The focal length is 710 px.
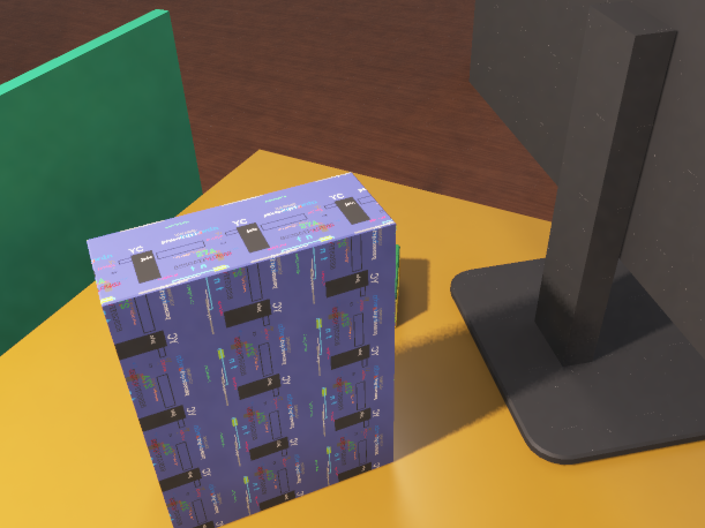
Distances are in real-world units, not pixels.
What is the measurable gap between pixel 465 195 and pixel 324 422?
181.3 centimetres

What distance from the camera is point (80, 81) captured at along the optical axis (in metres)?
0.765

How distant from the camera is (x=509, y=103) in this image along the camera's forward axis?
0.671 m

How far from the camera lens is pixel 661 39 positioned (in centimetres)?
42.0

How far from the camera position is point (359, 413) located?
1.559ft

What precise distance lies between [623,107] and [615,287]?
0.253 metres

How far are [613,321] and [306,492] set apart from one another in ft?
0.992

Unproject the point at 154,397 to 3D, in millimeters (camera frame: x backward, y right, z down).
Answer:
(-393, -111, 74)

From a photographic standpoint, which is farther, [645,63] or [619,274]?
[619,274]

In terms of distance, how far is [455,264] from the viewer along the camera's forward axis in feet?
2.311

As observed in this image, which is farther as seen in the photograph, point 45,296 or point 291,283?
point 45,296

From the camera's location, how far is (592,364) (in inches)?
22.95

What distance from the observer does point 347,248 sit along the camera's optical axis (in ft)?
1.275

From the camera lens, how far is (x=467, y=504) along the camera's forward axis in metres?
0.497

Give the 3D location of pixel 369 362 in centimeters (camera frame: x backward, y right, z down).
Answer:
(-45.0, 1.1, 6.2)

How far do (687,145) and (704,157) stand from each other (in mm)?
16

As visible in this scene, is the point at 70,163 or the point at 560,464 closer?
the point at 560,464
